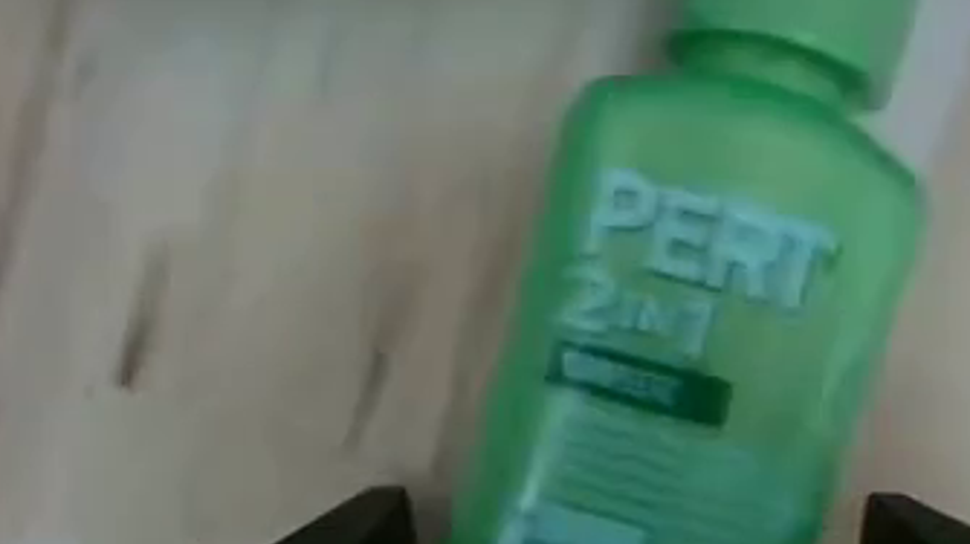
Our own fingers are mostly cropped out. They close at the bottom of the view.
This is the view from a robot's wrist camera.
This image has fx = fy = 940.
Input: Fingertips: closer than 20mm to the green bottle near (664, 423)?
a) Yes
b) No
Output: b)
